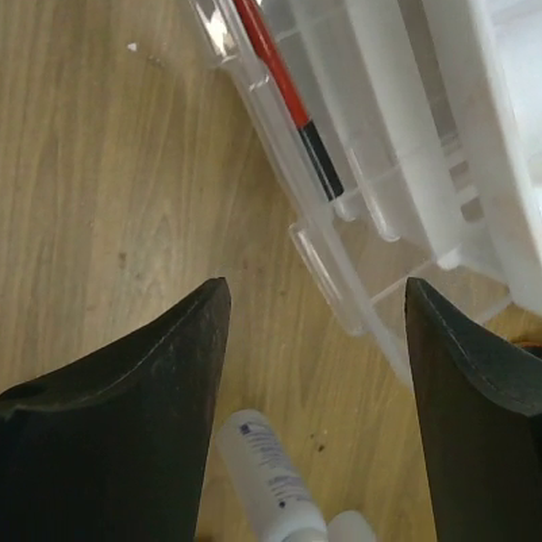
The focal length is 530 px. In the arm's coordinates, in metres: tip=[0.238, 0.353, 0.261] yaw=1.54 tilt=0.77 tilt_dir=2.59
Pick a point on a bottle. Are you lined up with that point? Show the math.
Bottle: pixel (281, 508)
Going straight down, the gripper lands at: (172, 178)
Gap right in the picture ≈ 0.033 m
Gap up in the picture ≈ -0.195 m
Picture right, in the arm's axes = (cos(yaw), sin(yaw)) = (cos(1.54), sin(1.54)) = (0.031, 1.000)
Picture up, in the arm's axes = (-sin(yaw), cos(yaw)) = (-1.000, 0.031)
Move = gap right * picture right + gap up * picture up = 0.033 * (0.031, 1.000) + (-0.195) * (-1.000, 0.031) = (0.196, 0.027) m
New position = tip + move = (0.238, 0.353) + (0.196, 0.027) = (0.434, 0.380) m
Length of the move = sqrt(0.196^2 + 0.027^2) = 0.198 m
Lined up (within 0.02 m)? 0.198 >= 0.02, so no
